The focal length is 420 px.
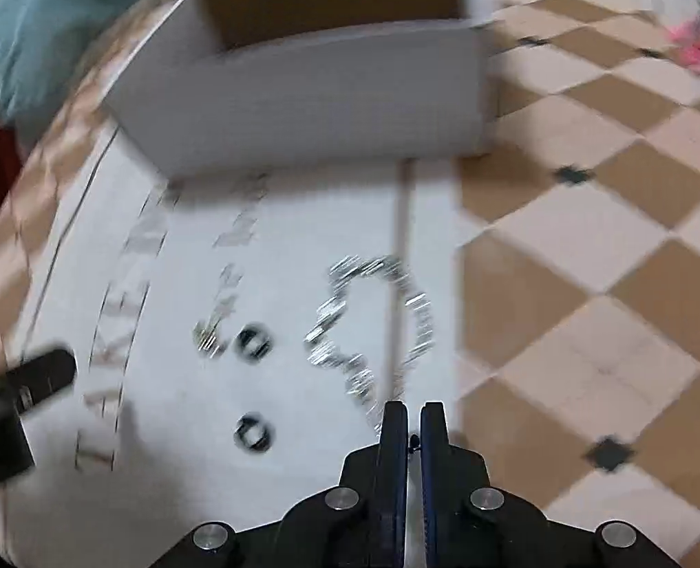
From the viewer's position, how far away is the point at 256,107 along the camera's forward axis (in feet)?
0.564

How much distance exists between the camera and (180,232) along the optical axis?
0.678 ft

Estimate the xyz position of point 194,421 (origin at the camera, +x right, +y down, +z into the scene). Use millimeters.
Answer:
(-64, 54, 157)

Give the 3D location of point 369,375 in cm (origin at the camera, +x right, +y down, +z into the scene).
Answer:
(0.7, 3.2, 14.9)

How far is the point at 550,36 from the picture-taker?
8.73 inches

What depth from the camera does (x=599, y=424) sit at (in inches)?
4.73

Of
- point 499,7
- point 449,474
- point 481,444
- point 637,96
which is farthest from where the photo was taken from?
point 499,7

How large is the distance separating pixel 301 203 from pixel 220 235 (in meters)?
0.042

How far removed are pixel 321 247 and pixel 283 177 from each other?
1.96 inches

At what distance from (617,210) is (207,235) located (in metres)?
0.190

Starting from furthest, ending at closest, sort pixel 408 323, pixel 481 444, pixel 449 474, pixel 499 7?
1. pixel 499 7
2. pixel 408 323
3. pixel 481 444
4. pixel 449 474

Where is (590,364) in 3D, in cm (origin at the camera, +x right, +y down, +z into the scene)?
(8.4, 2.8, 13.0)

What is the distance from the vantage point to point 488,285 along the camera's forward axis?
0.154 meters

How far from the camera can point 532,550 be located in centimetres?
5.7

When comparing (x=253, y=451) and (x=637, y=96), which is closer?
(x=253, y=451)

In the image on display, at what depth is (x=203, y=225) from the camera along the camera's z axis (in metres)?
0.204

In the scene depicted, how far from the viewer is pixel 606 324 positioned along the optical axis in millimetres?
135

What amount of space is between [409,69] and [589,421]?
5.68 inches

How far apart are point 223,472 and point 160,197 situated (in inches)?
6.17

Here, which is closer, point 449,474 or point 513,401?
point 449,474

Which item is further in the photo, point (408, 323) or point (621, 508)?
point (408, 323)

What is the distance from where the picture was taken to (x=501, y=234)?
0.162m

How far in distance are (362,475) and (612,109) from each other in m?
0.215
